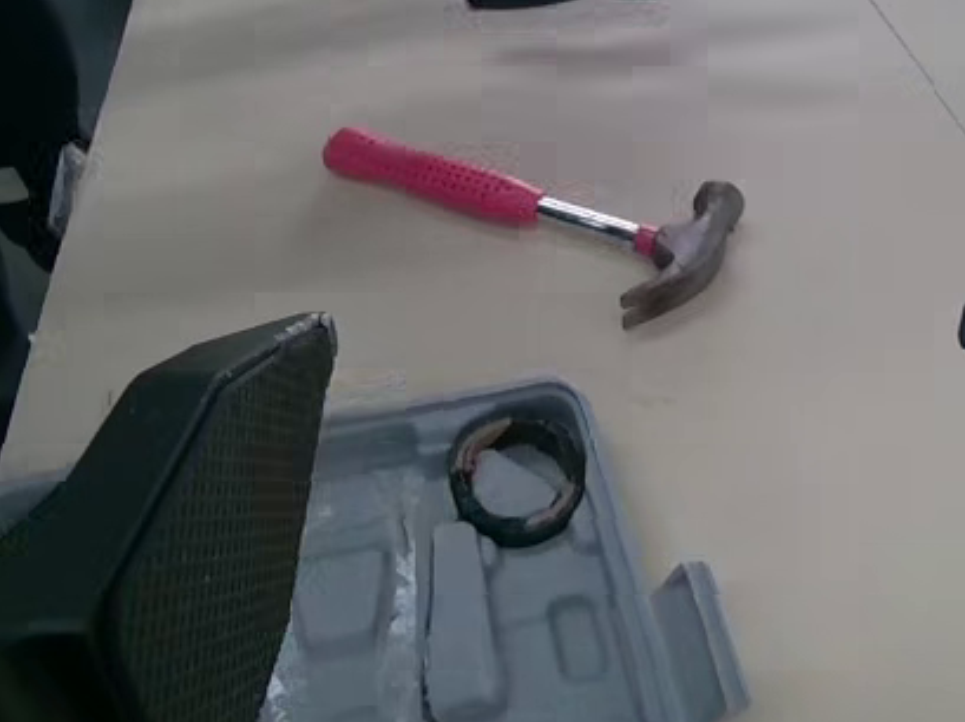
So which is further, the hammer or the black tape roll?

The hammer.

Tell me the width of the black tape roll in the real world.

1.7 inches.

